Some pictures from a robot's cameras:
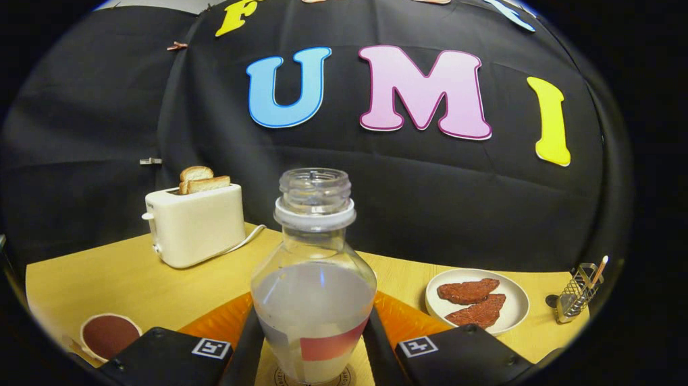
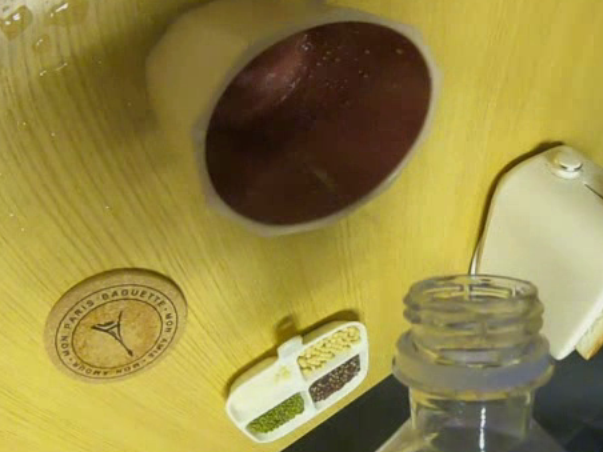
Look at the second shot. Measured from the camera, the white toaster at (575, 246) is 32.7 centimetres away.
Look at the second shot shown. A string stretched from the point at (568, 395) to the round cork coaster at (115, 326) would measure 63.8 centimetres.
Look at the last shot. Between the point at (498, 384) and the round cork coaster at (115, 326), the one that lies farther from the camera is the round cork coaster at (115, 326).
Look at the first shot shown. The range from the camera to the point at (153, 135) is 76.7 centimetres.
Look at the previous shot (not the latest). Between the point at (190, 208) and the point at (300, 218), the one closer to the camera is the point at (300, 218).
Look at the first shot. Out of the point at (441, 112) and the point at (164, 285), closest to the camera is the point at (164, 285).
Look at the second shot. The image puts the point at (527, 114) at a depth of 36.0 centimetres.
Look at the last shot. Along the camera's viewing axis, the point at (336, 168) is 15.3 centimetres out.
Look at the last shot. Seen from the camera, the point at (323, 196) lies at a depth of 14.7 centimetres.
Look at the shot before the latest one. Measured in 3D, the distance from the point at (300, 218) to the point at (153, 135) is 120.9 centimetres.
